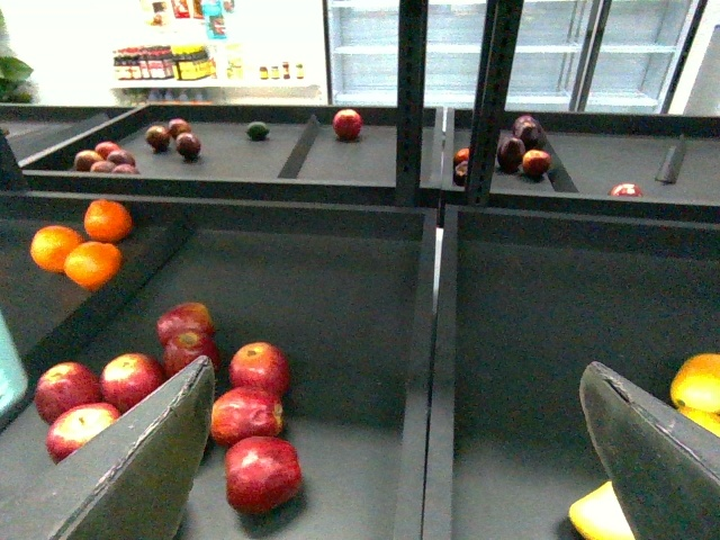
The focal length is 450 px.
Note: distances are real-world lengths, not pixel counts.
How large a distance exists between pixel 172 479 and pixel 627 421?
0.09 m

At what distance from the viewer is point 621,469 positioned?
8.7 centimetres

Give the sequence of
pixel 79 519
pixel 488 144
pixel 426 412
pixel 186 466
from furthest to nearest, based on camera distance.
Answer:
pixel 488 144, pixel 426 412, pixel 186 466, pixel 79 519

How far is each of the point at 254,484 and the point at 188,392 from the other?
1.343 feet

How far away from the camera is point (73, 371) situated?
569 millimetres

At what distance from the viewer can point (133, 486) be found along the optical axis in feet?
0.23

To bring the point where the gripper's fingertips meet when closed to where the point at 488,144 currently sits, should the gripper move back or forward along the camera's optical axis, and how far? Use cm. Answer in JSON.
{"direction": "forward", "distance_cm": 75.5}

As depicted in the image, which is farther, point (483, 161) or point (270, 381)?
point (483, 161)

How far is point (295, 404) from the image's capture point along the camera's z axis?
59.5 centimetres

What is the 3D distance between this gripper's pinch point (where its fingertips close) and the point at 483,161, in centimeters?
84.4

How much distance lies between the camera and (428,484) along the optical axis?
42.4cm

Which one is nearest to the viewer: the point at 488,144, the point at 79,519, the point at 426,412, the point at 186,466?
the point at 79,519

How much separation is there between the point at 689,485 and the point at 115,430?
0.09 m

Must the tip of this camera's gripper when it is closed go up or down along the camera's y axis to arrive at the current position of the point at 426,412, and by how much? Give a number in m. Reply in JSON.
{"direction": "down", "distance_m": 0.132}

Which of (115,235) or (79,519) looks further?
(115,235)

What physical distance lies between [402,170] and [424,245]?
0.18 metres

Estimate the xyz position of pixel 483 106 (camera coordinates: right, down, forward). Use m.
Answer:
(0.224, -0.308, 0.813)

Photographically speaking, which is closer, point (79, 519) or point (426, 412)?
point (79, 519)

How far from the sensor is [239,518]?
0.46 m

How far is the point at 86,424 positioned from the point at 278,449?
21.9 centimetres

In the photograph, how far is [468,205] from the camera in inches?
36.63

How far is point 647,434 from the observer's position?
79mm

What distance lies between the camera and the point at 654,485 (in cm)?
7.9

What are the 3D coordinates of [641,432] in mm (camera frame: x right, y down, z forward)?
(51, 29, 81)

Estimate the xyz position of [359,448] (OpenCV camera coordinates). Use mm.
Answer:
(-1, 206, 532)

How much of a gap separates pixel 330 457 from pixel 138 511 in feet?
1.58

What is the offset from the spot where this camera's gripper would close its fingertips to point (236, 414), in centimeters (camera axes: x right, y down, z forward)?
(-14.9, 13.6, 40.9)
